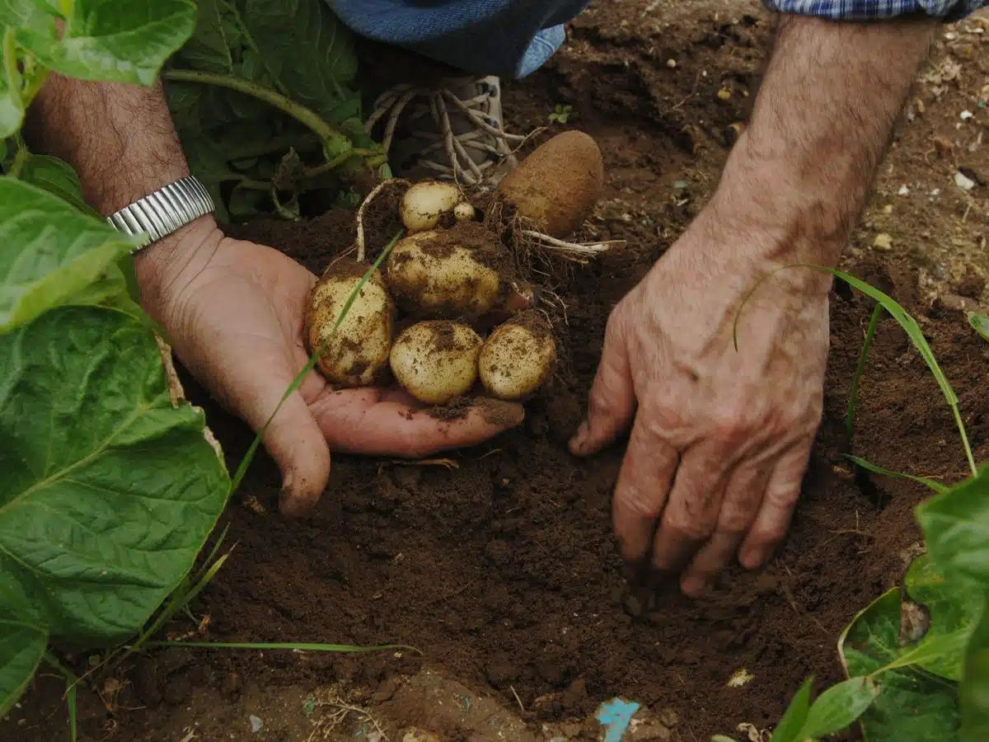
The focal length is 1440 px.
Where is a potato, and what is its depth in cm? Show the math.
Position in the image: (355, 327)
Edge pixels: (345, 258), (355, 386)
Size in the image = √((355 - 345)² + (386 - 258)²) = 128 px
Physical size ≈ 6.5 cm
Depth = focal length · physical size / size in the image = 1440 · 6.5 / 128 = 73.1 cm
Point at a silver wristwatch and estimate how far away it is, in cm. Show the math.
Position in the image: (163, 211)
Edge pixels: (117, 229), (208, 192)
Size in the image = √((208 - 117)² + (229 - 192)²) = 98 px
Physical size ≈ 5.2 cm
Depth = focal length · physical size / size in the image = 1440 · 5.2 / 98 = 76.4 cm
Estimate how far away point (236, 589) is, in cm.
66.9
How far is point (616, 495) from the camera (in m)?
0.720
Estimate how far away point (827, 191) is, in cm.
69.9
